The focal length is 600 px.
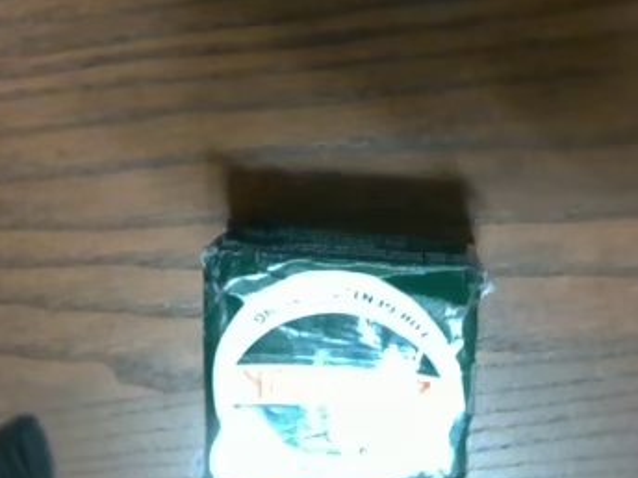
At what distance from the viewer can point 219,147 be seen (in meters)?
0.15

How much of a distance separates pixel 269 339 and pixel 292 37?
7.2cm

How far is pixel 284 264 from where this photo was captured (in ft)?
0.43

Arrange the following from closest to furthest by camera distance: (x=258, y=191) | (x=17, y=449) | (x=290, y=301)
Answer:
1. (x=17, y=449)
2. (x=290, y=301)
3. (x=258, y=191)

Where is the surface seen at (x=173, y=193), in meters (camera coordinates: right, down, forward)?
(-0.037, -0.012, 0.157)

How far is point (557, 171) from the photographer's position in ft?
0.48

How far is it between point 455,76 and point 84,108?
93 millimetres

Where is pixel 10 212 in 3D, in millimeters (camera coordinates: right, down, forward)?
(-82, -7, 162)

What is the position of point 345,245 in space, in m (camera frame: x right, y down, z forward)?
(0.007, 0.002, 0.143)

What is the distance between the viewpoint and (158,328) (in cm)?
16.5

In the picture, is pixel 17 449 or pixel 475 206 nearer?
pixel 17 449

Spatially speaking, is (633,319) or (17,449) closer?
(17,449)

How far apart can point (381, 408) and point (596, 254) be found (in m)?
0.07

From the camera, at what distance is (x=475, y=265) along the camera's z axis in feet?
0.43

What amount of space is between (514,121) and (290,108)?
0.180ft

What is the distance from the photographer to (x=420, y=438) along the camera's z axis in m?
0.14

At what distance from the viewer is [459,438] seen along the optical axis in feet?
0.45

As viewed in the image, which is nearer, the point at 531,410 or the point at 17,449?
the point at 17,449

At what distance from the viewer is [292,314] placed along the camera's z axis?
5.26 inches

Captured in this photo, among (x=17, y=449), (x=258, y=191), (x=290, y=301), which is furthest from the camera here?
(x=258, y=191)

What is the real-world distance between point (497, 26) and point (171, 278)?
0.10 m

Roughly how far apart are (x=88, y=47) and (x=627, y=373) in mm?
161

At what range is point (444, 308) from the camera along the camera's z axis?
0.13m
